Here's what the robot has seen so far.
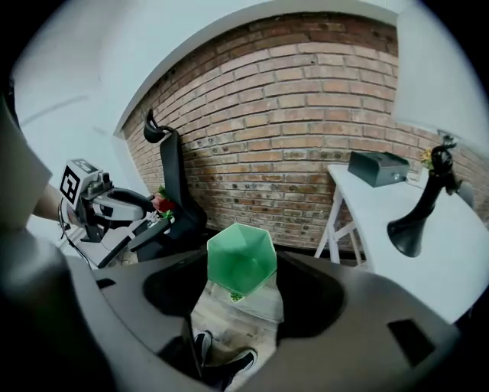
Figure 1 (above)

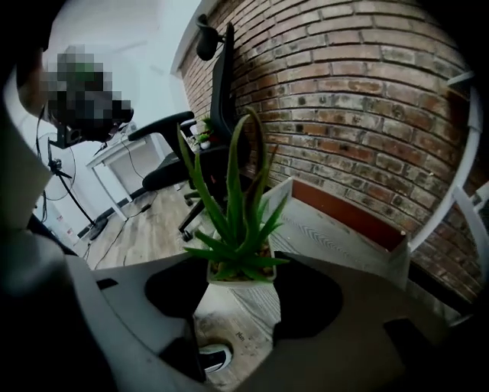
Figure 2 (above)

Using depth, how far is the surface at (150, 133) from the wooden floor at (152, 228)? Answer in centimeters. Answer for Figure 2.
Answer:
Roughly 90.1 centimetres.
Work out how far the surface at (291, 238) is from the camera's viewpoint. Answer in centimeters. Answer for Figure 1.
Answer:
80.9 centimetres, roughly.
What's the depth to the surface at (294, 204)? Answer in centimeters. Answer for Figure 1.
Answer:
About 64.6 centimetres from the camera.
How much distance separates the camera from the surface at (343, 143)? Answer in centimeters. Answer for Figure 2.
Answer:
About 33.2 centimetres from the camera.
